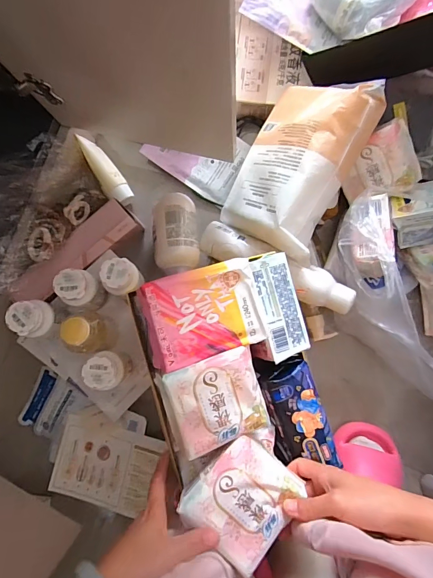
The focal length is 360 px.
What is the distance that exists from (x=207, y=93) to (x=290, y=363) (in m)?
0.47

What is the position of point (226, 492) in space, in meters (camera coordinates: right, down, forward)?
(0.010, 0.209, 0.366)

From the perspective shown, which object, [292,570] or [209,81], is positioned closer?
[292,570]

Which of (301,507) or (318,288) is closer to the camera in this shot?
(301,507)

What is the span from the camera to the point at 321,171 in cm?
47.0

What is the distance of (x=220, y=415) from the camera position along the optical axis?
1.238ft

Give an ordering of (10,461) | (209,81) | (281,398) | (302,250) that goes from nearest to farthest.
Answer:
1. (281,398)
2. (302,250)
3. (209,81)
4. (10,461)

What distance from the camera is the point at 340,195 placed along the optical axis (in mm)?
580

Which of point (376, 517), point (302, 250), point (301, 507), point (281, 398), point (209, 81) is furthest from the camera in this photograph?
point (209, 81)

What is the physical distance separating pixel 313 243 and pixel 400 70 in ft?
0.85

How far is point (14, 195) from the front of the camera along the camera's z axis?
545 millimetres

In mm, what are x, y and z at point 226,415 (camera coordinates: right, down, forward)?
(11, 135, 379)

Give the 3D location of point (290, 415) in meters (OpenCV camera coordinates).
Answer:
(0.089, 0.152, 0.426)

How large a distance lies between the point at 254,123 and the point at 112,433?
0.58 metres

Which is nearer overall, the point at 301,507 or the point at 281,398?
the point at 301,507

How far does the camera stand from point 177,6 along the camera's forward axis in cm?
52.9

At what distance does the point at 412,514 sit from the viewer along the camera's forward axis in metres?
0.31

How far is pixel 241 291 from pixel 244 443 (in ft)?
0.53

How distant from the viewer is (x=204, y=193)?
2.091 ft

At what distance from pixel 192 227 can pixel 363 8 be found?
38.5 cm

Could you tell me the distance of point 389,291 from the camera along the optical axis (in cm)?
43.2

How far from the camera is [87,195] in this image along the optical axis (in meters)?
0.60

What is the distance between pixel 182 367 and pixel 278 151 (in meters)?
0.33
